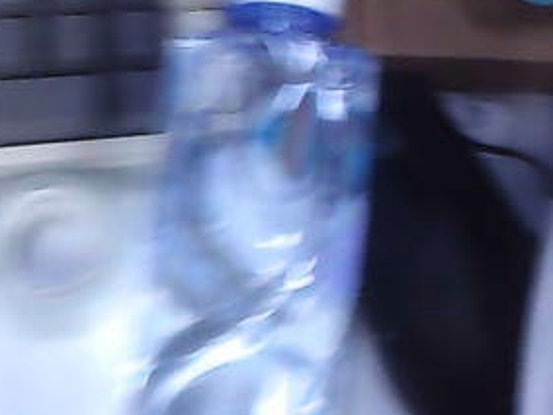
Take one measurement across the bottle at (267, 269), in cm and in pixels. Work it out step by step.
True size ≈ 5.3 cm
Opposite edges: (154, 257), (355, 280)
Size in pixels = √((355 - 154)² + (280 - 257)²) = 202 px
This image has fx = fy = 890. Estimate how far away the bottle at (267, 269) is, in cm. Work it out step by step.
Distance from the camera = focal length · true size / size in pixels = 890 · 5.3 / 202 = 23.4 cm
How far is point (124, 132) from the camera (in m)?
0.269
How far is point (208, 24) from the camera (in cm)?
27.8
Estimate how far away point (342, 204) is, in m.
0.231
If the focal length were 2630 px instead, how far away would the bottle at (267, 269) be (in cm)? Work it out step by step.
Distance from the camera = focal length · true size / size in pixels = 2630 · 5.3 / 202 = 69.0 cm
